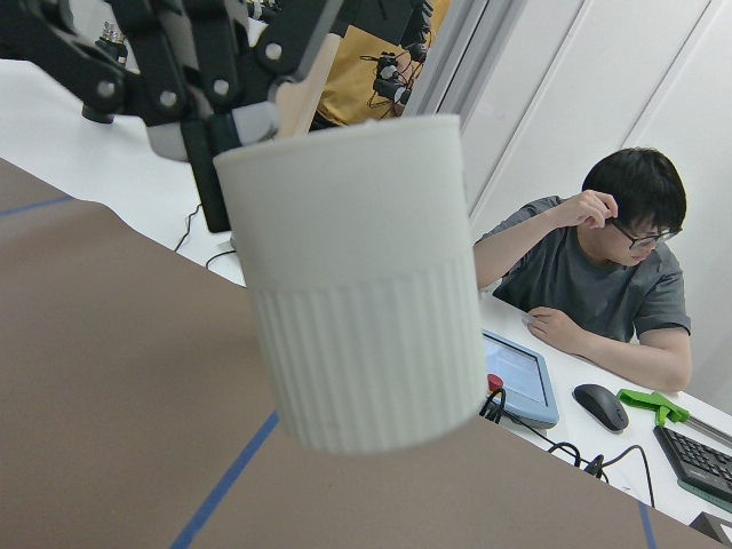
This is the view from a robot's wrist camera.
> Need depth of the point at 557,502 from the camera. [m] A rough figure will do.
0.55 meters
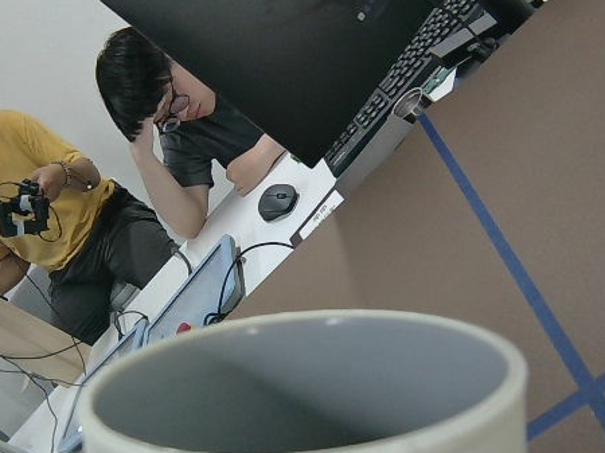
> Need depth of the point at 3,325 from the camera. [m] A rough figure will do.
1.58 meters
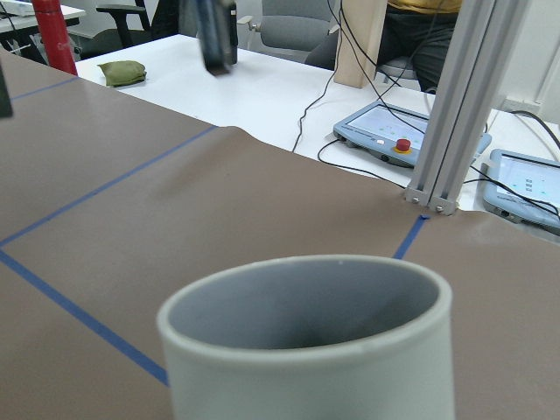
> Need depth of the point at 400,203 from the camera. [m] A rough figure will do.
0.56 meters
